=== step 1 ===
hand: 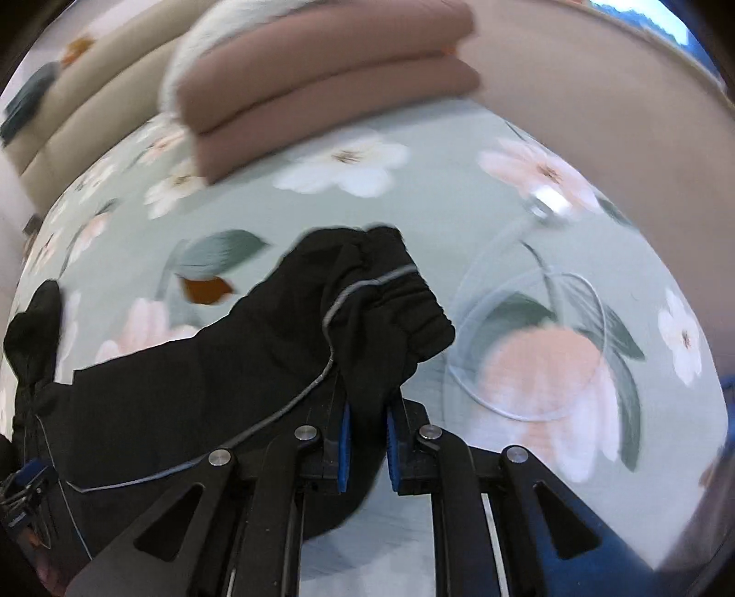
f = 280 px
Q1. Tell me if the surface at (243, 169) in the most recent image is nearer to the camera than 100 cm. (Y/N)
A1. Y

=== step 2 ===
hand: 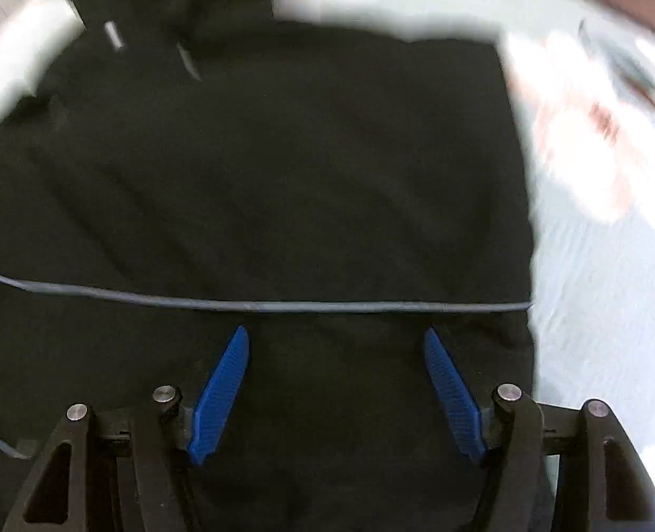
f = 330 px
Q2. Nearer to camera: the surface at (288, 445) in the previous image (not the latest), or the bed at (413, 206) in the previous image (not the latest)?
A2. the surface at (288, 445) in the previous image (not the latest)

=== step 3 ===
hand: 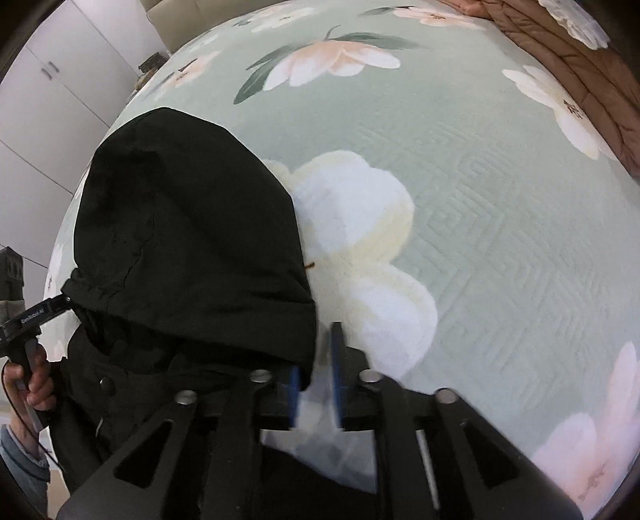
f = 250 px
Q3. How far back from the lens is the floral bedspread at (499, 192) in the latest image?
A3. approximately 12.2 cm

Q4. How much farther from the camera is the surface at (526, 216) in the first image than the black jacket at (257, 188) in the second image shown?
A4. 16.8 cm

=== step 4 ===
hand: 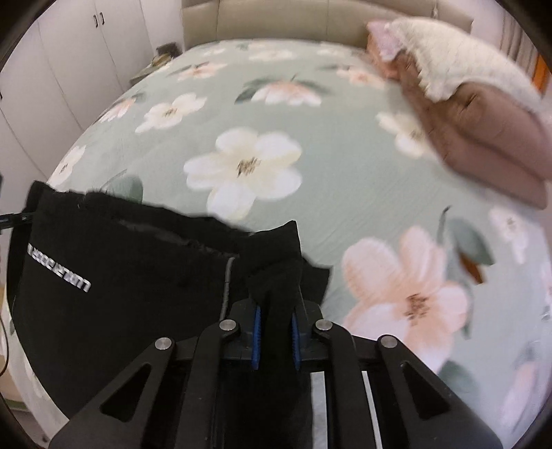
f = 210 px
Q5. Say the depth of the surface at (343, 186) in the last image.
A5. approximately 30.9 cm

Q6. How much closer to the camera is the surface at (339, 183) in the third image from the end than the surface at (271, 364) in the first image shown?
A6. 5.1 cm

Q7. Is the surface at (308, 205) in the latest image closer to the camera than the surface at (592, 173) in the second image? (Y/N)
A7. N

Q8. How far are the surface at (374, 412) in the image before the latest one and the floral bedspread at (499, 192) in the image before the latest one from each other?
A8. approximately 14.6 cm

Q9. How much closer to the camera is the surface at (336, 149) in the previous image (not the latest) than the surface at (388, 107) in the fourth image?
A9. 29.0 cm

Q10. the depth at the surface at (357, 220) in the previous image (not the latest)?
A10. approximately 14.0 cm

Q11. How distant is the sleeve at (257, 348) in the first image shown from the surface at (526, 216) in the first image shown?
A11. approximately 34.2 cm

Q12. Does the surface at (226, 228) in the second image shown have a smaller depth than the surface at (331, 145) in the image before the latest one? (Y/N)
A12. Y

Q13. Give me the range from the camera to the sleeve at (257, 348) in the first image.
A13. approximately 20.1 cm

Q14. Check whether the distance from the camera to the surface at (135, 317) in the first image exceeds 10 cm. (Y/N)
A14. Y

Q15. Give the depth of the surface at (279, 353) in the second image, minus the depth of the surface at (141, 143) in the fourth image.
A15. -26.8 cm

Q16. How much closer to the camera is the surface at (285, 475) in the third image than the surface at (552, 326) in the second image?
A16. 5.0 cm

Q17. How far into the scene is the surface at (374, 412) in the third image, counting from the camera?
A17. approximately 6.8 cm

